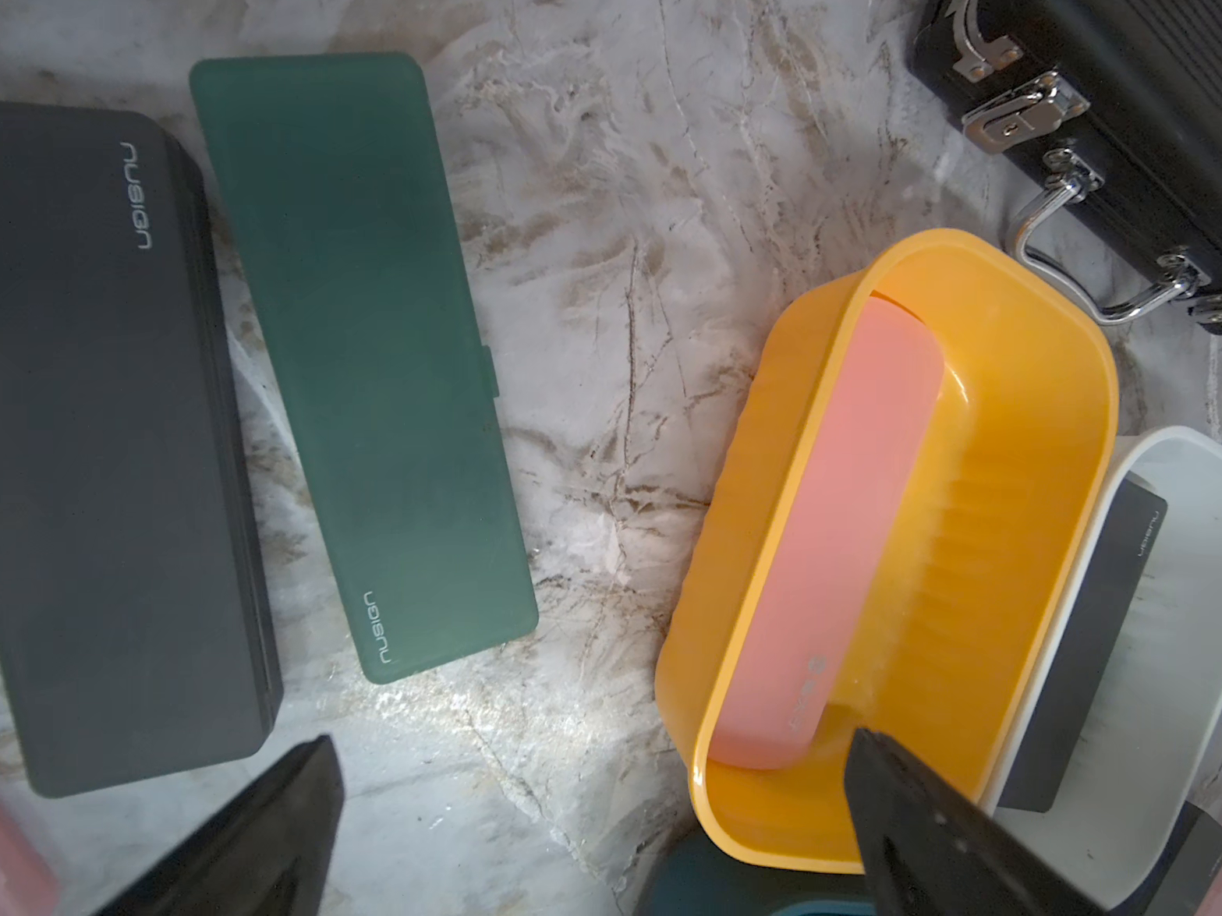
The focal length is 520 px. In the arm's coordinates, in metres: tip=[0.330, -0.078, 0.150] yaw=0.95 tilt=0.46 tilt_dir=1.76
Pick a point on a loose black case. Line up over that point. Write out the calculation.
Loose black case: at (73, 434)
Spot straight below the gripper: (497, 566)
Error right in the picture ≈ -0.123 m
Error up in the picture ≈ 0.052 m
Picture right, in the arm's axes = (cos(yaw), sin(yaw)) = (cos(0.95), sin(0.95)) = (0.582, 0.813)
Picture up, in the arm's axes = (-sin(yaw), cos(yaw)) = (-0.813, 0.582)
Move = error right × picture right + error up × picture up = -0.123 × (0.582, 0.813) + 0.052 × (-0.813, 0.582) = (-0.114, -0.070) m
Goal = tip + move = (0.330, -0.078) + (-0.114, -0.070) = (0.216, -0.148) m
Length of the move = √((-0.114)² + (-0.070)²) = 0.134 m
Lined up before moving (within 0.02 m)? 0.134 ≥ 0.02, so no
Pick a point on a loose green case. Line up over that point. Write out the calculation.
Loose green case: at (365, 370)
Spot straight below the gripper: (497, 566)
Error right in the picture ≈ -0.042 m
Error up in the picture ≈ 0.069 m
Picture right, in the arm's axes = (cos(yaw), sin(yaw)) = (cos(0.95), sin(0.95)) = (0.582, 0.813)
Picture up, in the arm's axes = (-sin(yaw), cos(yaw)) = (-0.813, 0.582)
Move = error right × picture right + error up × picture up = -0.042 × (0.582, 0.813) + 0.069 × (-0.813, 0.582) = (-0.081, 0.006) m
Goal = tip + move = (0.330, -0.078) + (-0.081, 0.006) = (0.249, -0.072) m
Length of the move = √((-0.081)² + 0.006²) = 0.081 m
Lined up before moving (within 0.02 m)? 0.081 ≥ 0.02, so no
